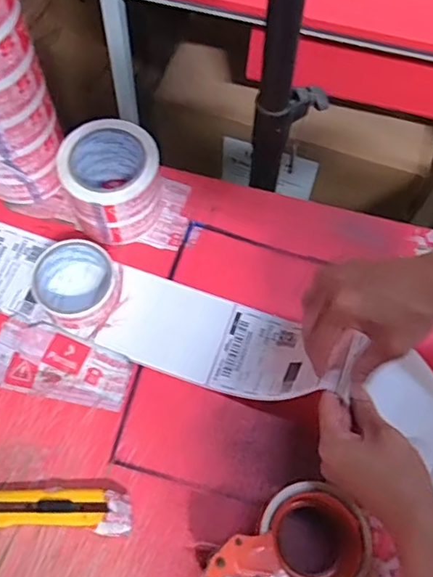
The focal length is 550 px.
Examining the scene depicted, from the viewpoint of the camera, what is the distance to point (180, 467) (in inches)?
21.81

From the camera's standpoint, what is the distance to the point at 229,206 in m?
0.674

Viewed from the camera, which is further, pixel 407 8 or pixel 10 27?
pixel 407 8

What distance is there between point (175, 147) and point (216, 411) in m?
0.844

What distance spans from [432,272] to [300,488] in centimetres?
22.4

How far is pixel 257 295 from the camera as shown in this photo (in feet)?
2.059

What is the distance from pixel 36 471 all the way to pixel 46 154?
0.338 meters

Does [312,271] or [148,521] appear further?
[312,271]

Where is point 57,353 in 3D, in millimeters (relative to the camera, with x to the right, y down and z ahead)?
(-173, 70, 593)

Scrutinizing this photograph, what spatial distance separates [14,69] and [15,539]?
439 mm

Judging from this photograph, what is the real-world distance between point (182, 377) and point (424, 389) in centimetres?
25.3

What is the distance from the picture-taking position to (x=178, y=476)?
0.551 meters

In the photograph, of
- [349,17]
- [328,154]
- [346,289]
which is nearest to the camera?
[346,289]

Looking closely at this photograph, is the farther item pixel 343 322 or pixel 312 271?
pixel 312 271

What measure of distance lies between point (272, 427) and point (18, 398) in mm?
266

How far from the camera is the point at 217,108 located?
112.2 cm

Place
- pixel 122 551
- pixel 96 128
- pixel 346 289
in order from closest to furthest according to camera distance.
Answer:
pixel 346 289 < pixel 122 551 < pixel 96 128

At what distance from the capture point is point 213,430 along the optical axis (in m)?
0.567

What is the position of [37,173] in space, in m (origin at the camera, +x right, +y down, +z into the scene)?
(-0.206, -0.131, 0.617)

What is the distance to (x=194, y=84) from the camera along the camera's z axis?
1.142 metres

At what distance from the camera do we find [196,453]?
0.559 metres

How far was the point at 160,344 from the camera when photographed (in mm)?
602

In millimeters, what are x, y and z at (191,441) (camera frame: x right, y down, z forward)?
(-26, 155, 564)
